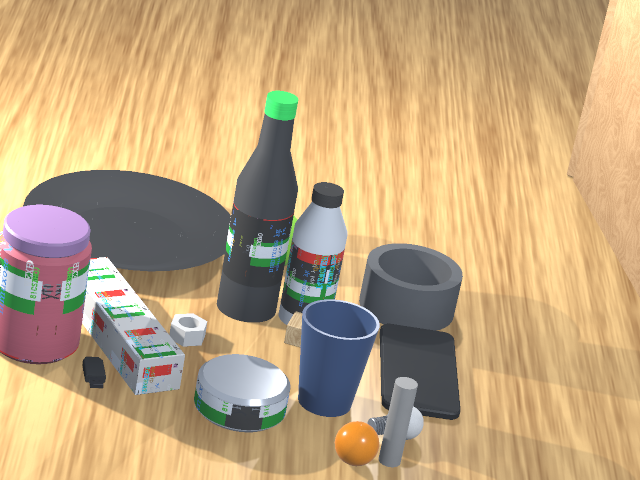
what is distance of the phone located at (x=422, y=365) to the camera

Roughly 199 cm.

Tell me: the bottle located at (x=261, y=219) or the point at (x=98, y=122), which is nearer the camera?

The bottle located at (x=261, y=219).

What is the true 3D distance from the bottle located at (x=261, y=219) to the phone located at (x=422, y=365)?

Roughly 21 cm.

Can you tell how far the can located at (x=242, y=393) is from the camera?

Roughly 183 cm.

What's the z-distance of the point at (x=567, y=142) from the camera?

Roughly 255 cm.

